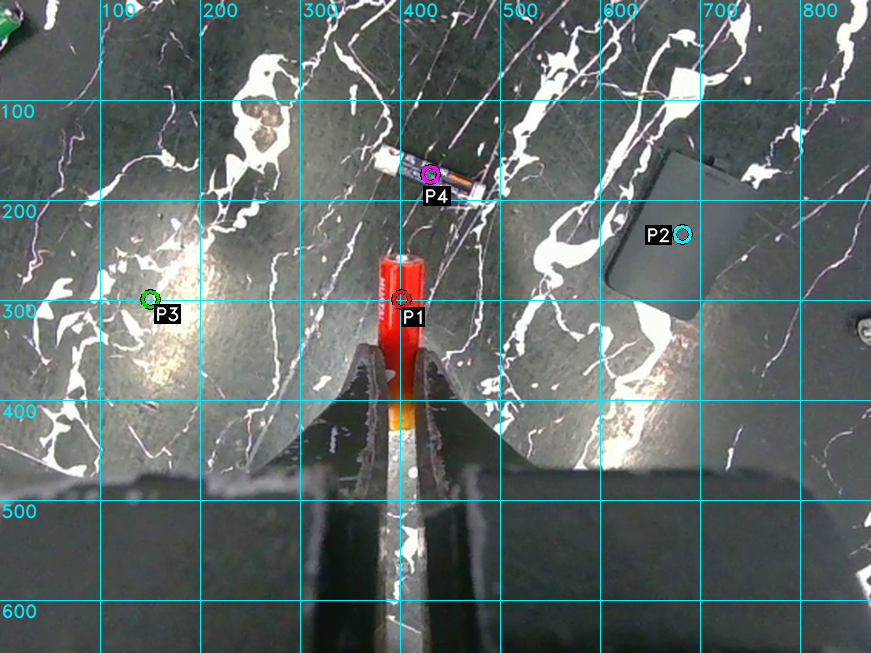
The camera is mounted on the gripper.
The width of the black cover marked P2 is 3.9 centimetres.
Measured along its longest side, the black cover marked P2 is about 5.5 centimetres.
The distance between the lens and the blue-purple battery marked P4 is 22.5 centimetres.
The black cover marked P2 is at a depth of 22.8 centimetres.
